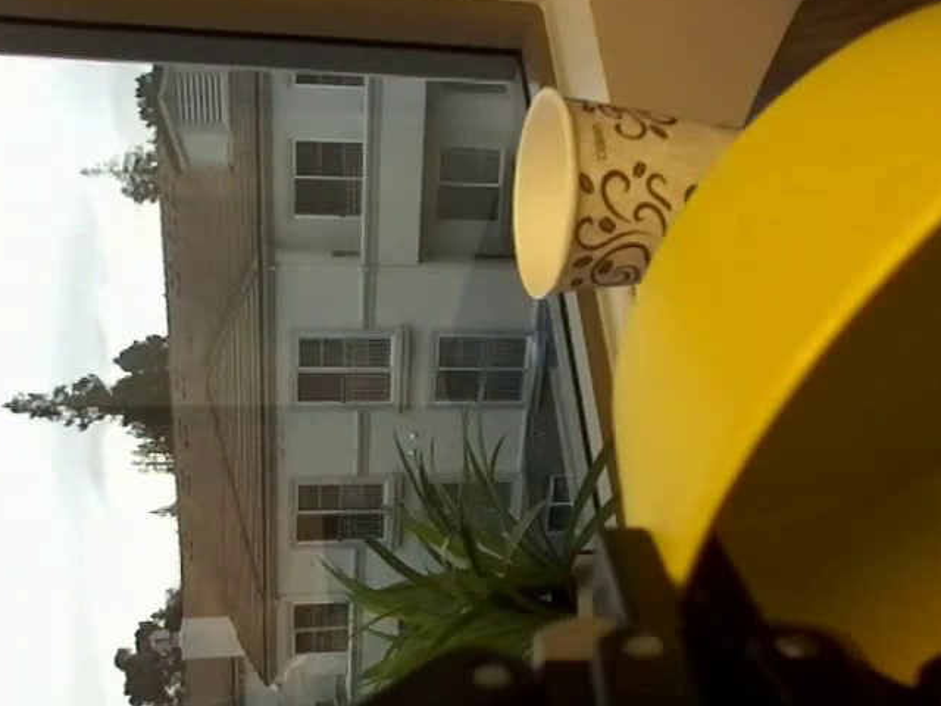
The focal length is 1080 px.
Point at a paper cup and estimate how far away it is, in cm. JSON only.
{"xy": [606, 191], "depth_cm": 43.2}
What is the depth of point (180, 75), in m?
1.466
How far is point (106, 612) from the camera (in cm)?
128.1
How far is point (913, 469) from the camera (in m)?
0.252
